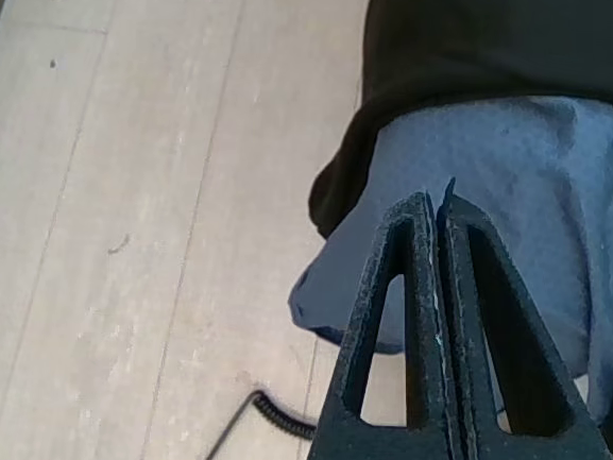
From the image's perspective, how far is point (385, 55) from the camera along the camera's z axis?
447 mm

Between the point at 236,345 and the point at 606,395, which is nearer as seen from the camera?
the point at 606,395

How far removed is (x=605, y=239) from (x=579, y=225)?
0.82 inches

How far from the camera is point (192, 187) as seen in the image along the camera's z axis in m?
1.051

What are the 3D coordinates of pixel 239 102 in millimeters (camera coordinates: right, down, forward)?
(-99, -193, 1071)

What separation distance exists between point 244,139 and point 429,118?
0.679 metres

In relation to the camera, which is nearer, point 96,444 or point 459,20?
point 459,20

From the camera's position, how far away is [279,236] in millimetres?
1011

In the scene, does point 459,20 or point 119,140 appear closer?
point 459,20

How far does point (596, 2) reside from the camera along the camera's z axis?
0.364 metres

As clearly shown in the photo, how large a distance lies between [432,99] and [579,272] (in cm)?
13.0

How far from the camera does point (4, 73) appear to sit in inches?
45.21

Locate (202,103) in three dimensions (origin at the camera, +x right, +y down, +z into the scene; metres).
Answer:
(-0.156, -0.192, 1.080)

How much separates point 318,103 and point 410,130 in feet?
2.158

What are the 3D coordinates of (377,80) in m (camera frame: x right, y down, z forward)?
(0.047, -0.097, 0.448)

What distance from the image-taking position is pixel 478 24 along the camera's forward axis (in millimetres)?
381

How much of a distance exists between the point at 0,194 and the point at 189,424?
46.0cm

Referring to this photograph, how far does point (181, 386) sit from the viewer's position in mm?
985

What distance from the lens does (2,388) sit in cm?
102.8

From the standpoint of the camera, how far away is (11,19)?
3.840ft

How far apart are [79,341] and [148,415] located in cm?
15.0
